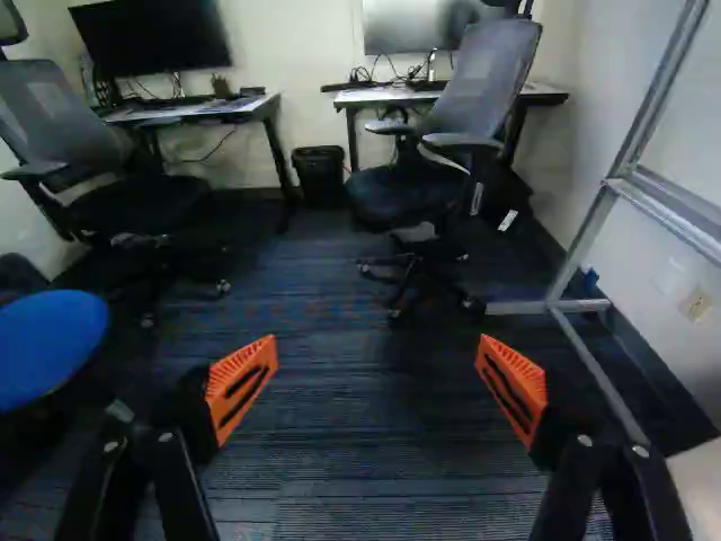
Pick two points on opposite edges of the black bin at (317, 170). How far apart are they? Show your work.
True size: about 44.9 cm
Edges: (317, 147), (317, 209)
Size in the image = 209 - 147 = 62 px
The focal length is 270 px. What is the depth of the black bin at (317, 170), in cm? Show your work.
Depth = focal length * true size / size in the image = 270 * 44.9 / 62 = 195.5 cm
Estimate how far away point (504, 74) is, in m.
0.846
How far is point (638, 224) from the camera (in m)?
1.039
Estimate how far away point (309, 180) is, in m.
1.999
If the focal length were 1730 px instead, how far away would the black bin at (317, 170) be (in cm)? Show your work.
Depth = focal length * true size / size in the image = 1730 * 44.9 / 62 = 1252.9 cm
